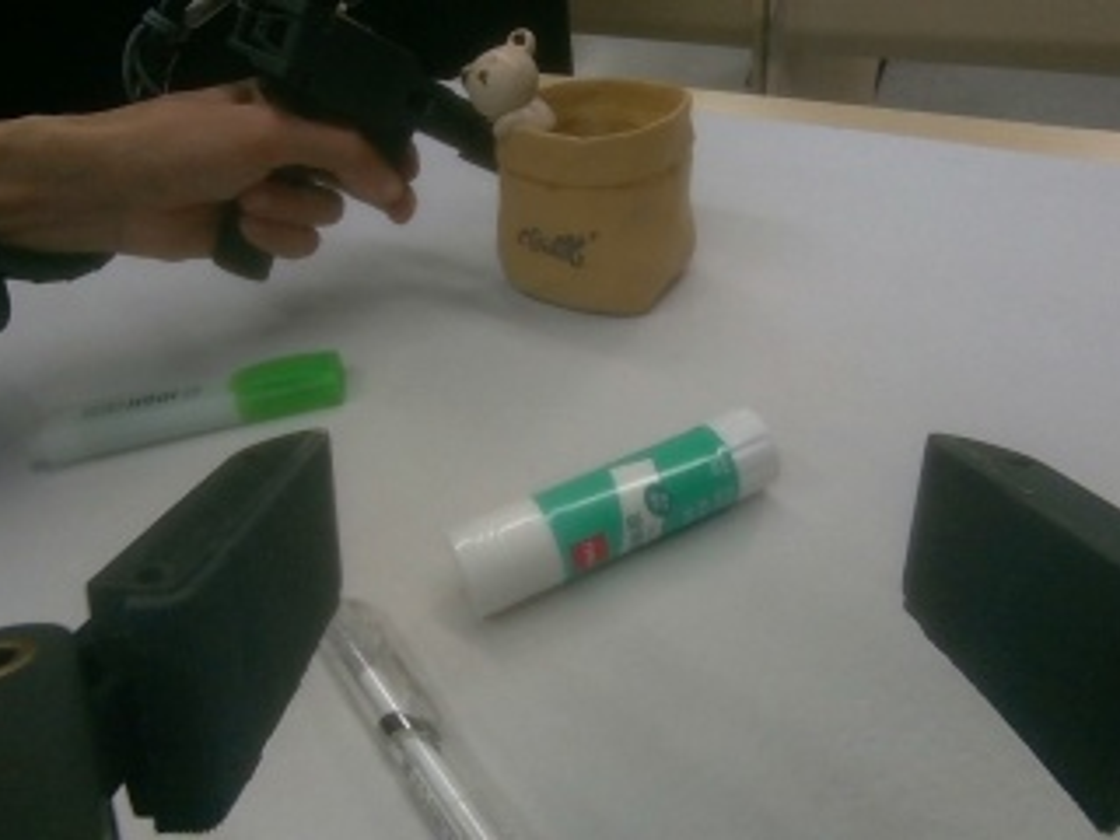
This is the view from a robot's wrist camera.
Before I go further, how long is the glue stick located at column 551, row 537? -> 0.095 meters.
